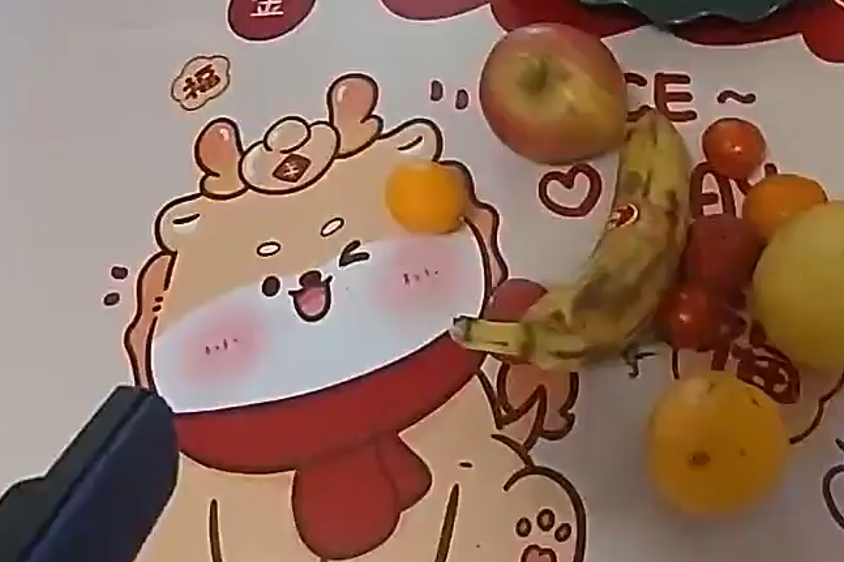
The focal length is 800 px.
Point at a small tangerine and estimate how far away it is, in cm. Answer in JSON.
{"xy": [427, 196], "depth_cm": 34.8}
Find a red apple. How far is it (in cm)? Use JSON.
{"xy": [551, 91], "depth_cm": 34.5}
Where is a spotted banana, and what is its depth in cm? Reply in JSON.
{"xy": [620, 252], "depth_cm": 30.6}
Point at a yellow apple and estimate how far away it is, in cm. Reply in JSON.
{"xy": [838, 284], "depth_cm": 28.0}
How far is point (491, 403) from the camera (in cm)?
31.9
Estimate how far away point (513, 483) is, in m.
0.300
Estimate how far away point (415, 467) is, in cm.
30.5
